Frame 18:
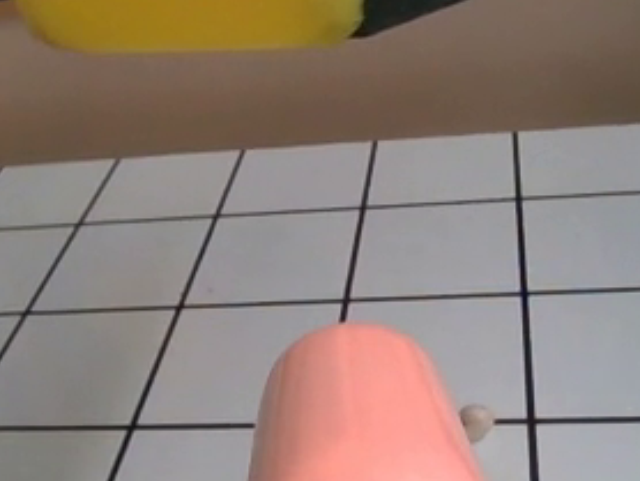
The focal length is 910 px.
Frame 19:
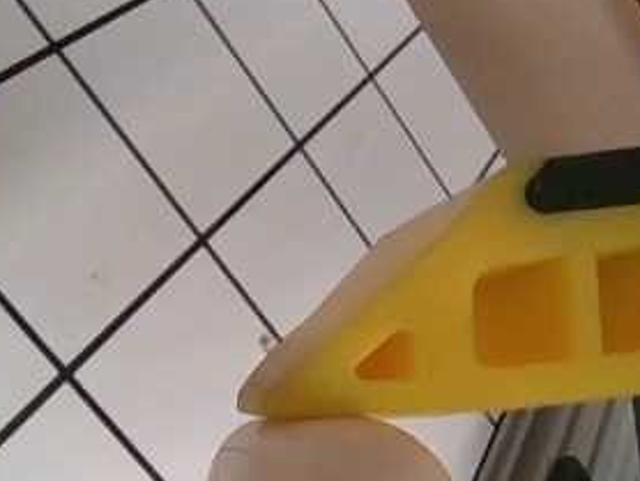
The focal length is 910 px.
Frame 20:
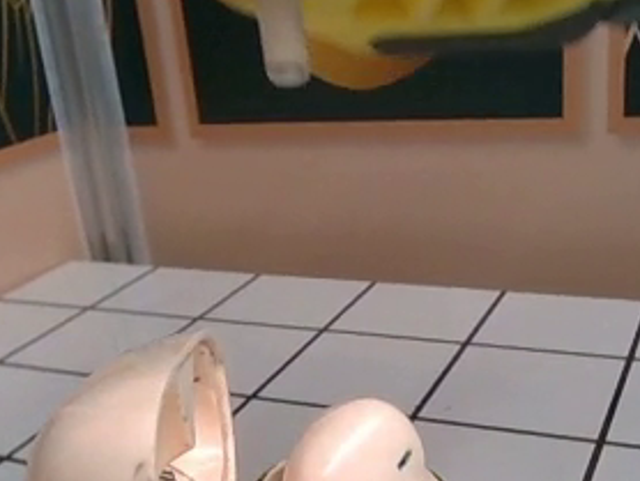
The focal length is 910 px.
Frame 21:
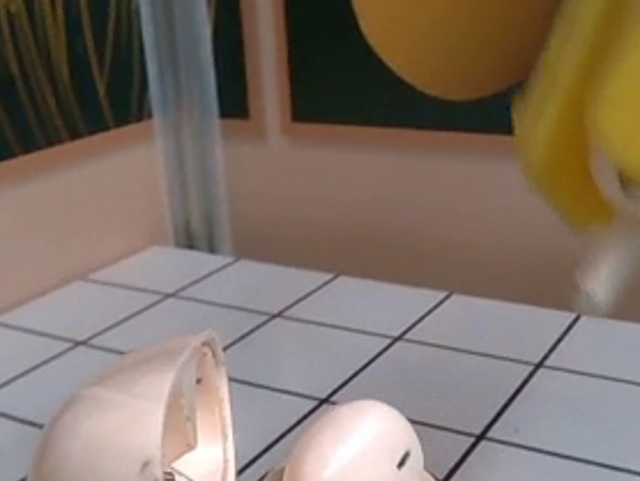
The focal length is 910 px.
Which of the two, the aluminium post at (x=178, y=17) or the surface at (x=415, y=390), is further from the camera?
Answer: The aluminium post at (x=178, y=17)
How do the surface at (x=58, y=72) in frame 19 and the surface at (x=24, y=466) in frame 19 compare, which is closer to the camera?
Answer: The surface at (x=24, y=466) in frame 19
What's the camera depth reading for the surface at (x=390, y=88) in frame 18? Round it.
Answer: Approx. 0.73 meters
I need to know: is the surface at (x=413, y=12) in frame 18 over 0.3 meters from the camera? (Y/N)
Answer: N
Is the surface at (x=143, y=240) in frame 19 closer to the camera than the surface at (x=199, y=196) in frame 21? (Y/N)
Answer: Y
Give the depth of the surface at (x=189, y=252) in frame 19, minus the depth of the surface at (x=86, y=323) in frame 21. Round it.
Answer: -0.27 meters
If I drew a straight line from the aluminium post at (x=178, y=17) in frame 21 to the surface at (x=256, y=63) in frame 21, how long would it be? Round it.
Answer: Approx. 0.08 meters
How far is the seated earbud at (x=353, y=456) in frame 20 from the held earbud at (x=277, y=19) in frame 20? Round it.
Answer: Approx. 0.06 meters
